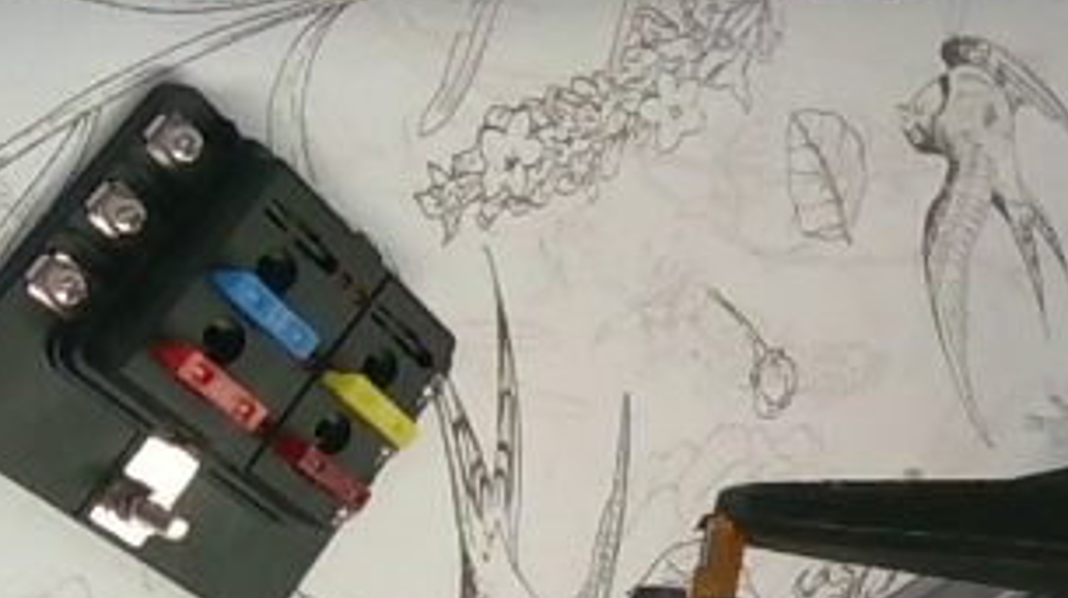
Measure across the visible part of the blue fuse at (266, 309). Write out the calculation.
Real size ≈ 2.0 cm
Edges: (223, 271), (315, 352)
Size in the image = √((315 - 223)² + (352 - 271)²) = 123 px
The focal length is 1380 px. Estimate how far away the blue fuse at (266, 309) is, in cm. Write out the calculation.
Depth = focal length · real size / size in the image = 1380 · 2.0 / 123 = 22.4 cm
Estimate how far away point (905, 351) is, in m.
0.441
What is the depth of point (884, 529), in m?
0.155
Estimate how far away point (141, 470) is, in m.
0.243
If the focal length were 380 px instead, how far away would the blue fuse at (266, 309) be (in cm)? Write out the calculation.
Depth = focal length · real size / size in the image = 380 · 2.0 / 123 = 6.2 cm
